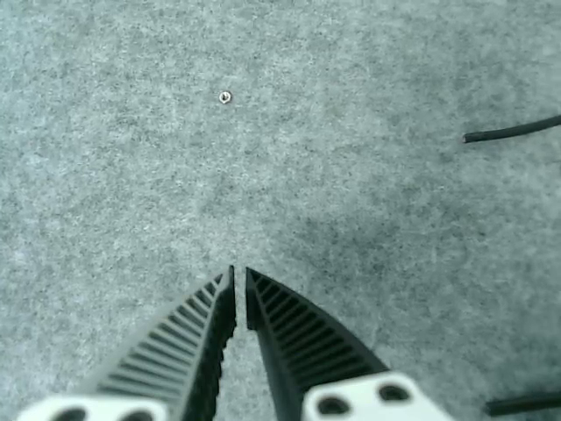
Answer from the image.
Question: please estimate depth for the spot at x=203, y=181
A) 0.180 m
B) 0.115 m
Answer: A

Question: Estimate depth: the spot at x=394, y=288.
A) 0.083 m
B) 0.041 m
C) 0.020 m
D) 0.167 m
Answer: D

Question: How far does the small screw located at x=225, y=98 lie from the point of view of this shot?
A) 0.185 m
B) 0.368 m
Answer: A

